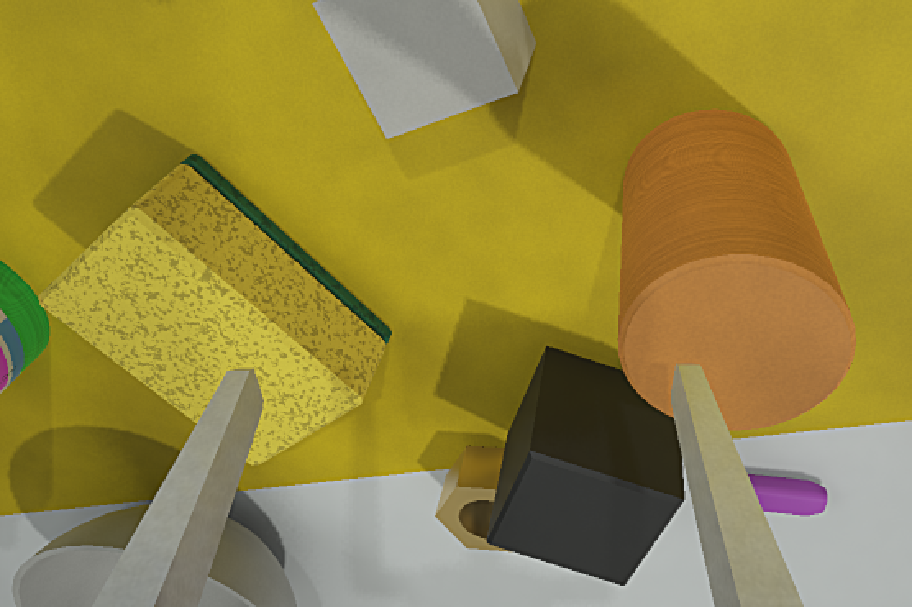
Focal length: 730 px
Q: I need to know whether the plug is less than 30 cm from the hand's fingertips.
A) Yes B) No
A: A
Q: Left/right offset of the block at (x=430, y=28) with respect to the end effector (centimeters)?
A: left: 1.0 cm
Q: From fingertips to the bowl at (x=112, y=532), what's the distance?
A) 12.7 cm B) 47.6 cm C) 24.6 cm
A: C
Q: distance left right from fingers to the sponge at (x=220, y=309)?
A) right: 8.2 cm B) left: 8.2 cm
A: B
